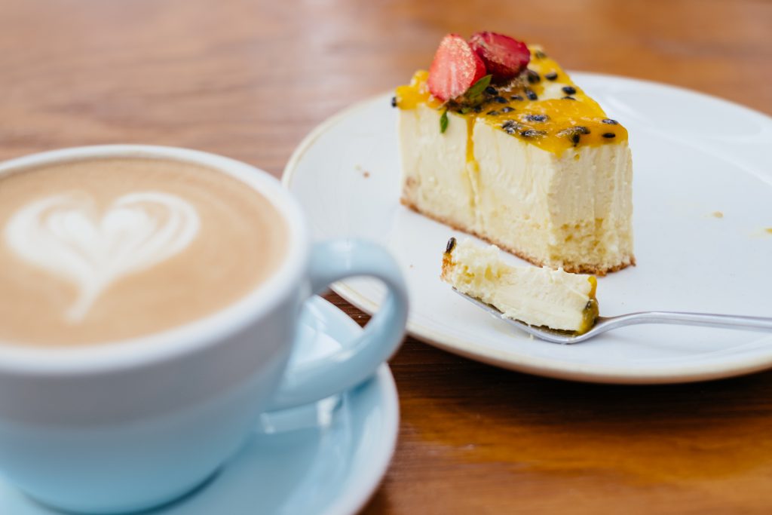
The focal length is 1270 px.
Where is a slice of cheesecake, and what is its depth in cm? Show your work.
Location: (522, 167)
Edge pixels: (395, 102), (632, 222)
Size in the image = sqrt((632 - 395)**2 + (222 - 102)**2) = 266 px
Real size ~ 9.5 cm
Depth = focal length * real size / size in the image = 1270 * 9.5 / 266 = 45.4 cm
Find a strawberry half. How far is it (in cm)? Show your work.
Location: (454, 68)
Edge pixels: (443, 101), (464, 39)
Size in the image = sqrt((464 - 443)**2 + (101 - 39)**2) = 65 px
Real size ~ 2.4 cm
Depth = focal length * real size / size in the image = 1270 * 2.4 / 65 = 46.9 cm
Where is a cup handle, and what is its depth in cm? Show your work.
Location: (370, 338)
Edge pixels: (317, 400), (379, 246)
Size in the image = sqrt((379 - 317)**2 + (400 - 246)**2) = 166 px
Real size ~ 4.2 cm
Depth = focal length * real size / size in the image = 1270 * 4.2 / 166 = 32.1 cm
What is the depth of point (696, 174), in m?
0.475
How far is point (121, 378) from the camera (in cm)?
28.4
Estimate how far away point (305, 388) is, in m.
0.321
